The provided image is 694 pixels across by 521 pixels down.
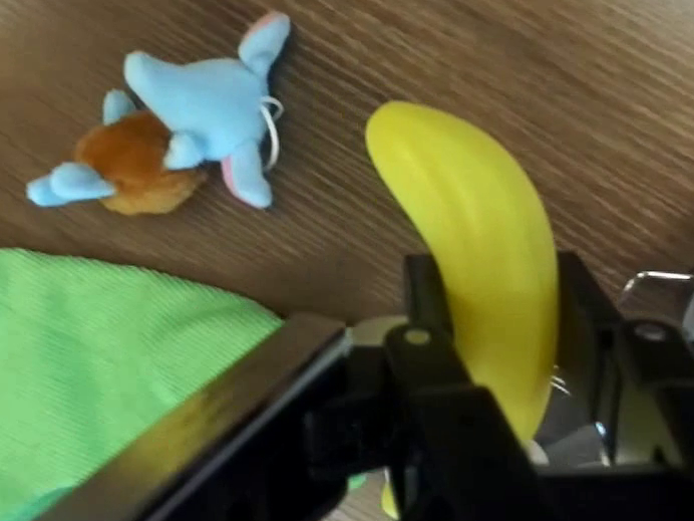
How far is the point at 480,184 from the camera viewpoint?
6.24 inches

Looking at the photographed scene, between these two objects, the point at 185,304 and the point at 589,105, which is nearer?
the point at 589,105

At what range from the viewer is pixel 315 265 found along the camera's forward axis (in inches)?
12.18

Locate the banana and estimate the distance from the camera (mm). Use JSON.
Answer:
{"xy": [481, 223], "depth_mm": 157}

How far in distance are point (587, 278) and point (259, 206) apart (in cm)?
16.2

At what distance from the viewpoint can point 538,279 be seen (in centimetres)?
15.6

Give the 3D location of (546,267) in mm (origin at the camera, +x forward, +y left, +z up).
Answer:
(158, -43, -1)

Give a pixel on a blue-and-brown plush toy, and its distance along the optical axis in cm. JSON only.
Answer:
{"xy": [208, 107], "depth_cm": 26.7}

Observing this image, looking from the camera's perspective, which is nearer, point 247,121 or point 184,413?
point 184,413

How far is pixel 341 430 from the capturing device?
0.12 metres

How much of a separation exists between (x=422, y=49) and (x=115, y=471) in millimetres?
217

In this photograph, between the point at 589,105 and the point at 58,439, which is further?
the point at 58,439

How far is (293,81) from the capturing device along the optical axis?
290 mm

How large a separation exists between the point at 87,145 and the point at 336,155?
0.09m

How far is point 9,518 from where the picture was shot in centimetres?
33.3

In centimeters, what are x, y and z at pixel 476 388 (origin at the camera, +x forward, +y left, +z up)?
(10.5, -1.9, -1.8)

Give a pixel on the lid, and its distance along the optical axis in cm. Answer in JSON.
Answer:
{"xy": [573, 433], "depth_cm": 30.1}

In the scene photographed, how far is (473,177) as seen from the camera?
0.522 feet

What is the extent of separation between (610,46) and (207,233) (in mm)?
178

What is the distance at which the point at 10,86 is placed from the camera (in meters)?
0.32
